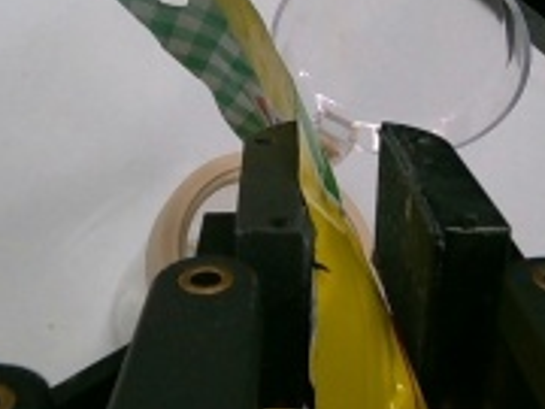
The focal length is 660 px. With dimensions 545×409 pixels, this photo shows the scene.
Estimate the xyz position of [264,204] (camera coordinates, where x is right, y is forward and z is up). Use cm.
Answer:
(-0.1, 8.6, 0.0)

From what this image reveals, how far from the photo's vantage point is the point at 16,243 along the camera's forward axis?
0.283 metres

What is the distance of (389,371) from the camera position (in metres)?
0.086

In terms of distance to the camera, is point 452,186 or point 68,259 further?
point 68,259

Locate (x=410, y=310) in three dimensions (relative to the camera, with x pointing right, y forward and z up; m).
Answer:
(0.018, 0.088, -0.014)

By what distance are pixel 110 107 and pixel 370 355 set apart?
26.4 centimetres

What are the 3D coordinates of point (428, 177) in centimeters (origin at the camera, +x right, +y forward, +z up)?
(2.2, 9.0, 0.4)

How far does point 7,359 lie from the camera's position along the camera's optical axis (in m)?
0.266

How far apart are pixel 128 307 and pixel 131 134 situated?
0.085 meters

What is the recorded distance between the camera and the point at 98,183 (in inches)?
12.07

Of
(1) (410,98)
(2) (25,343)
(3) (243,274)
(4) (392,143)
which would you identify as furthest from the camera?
(2) (25,343)

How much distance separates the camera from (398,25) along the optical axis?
0.204 metres

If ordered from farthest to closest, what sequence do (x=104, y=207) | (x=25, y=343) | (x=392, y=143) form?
(x=104, y=207)
(x=25, y=343)
(x=392, y=143)

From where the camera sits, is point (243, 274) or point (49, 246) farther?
point (49, 246)

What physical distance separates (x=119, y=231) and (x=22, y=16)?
0.400ft

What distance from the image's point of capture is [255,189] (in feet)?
0.295

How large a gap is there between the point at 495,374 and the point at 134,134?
266 mm

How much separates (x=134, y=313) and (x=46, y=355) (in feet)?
0.130

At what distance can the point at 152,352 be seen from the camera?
6.4cm

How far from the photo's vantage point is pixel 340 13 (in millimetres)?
203

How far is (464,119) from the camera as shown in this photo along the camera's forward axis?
0.215 metres

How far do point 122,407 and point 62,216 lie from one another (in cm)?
25.1

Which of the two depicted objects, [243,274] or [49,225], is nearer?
[243,274]
